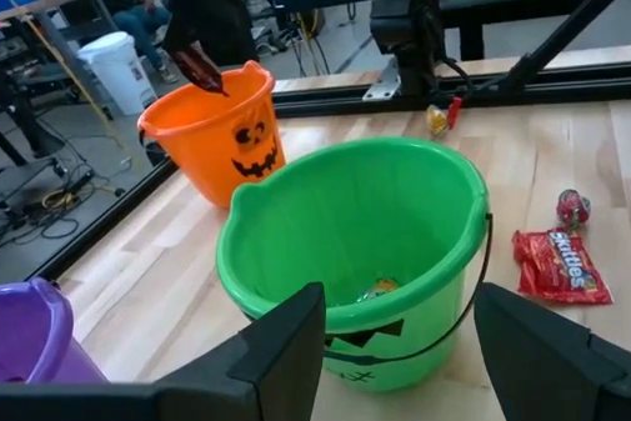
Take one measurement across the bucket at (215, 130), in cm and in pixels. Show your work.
Actual size: about 13.5 cm
Edges: (177, 165), (270, 95)
Size in the image = sqrt((270 - 177)^2 + (165 - 95)^2) = 116 px
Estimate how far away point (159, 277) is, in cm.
45.6
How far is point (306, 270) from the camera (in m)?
0.323
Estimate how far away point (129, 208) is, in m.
0.588
